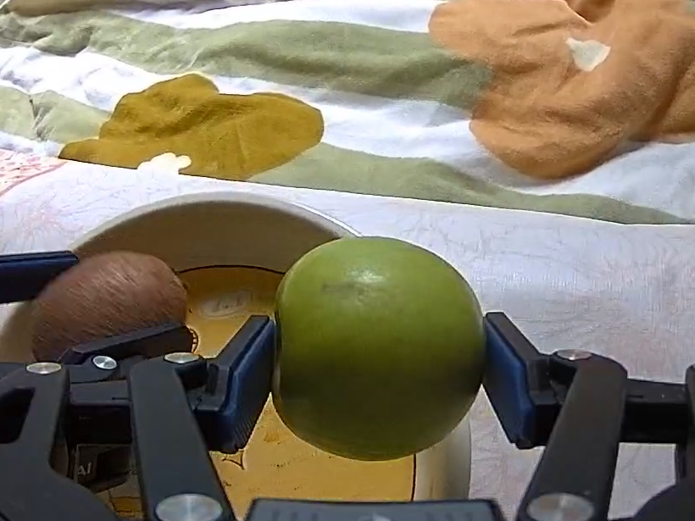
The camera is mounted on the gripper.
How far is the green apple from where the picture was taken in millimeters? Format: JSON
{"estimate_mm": 117}

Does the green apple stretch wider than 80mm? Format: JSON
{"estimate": false}

